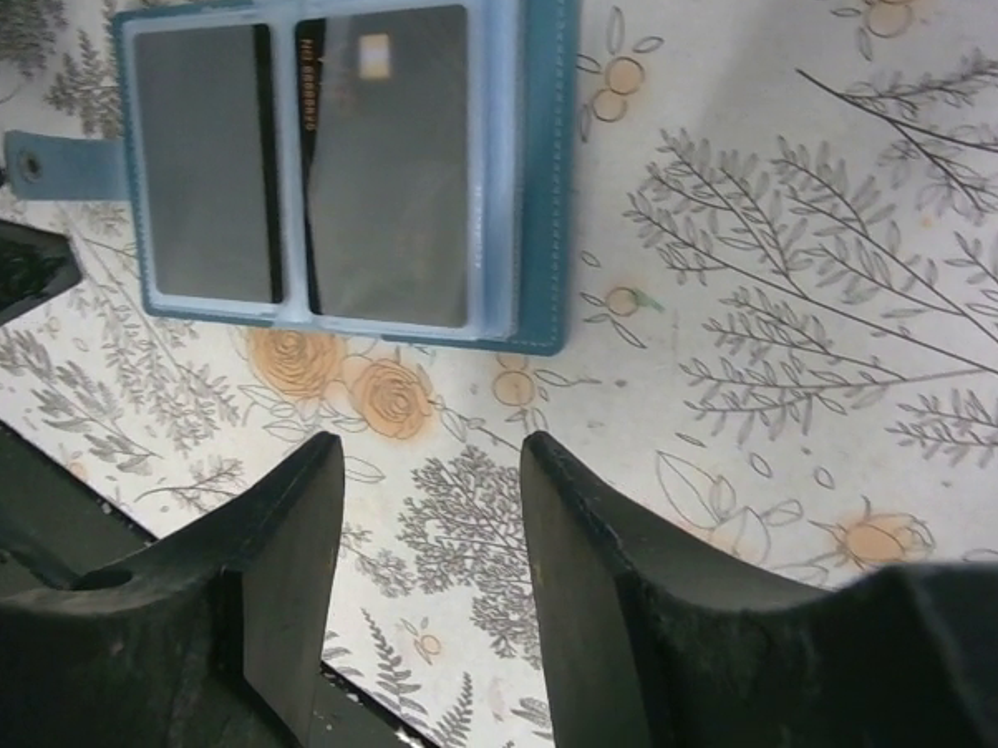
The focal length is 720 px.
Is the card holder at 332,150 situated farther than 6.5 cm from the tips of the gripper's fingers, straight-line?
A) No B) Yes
B

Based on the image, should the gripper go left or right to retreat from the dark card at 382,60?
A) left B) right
B

